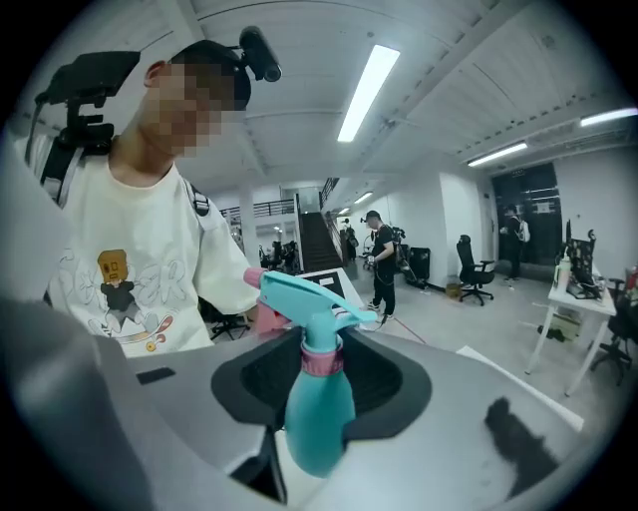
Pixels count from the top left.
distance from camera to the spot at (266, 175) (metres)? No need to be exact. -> Approx. 2.8 metres
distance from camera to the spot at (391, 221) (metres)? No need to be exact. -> Approx. 4.2 metres
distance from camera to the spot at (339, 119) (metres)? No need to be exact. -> Approx. 1.6 metres
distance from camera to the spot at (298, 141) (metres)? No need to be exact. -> Approx. 2.1 metres
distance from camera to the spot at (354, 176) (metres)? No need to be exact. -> Approx. 3.1 metres
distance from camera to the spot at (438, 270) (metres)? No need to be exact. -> Approx. 2.7 metres
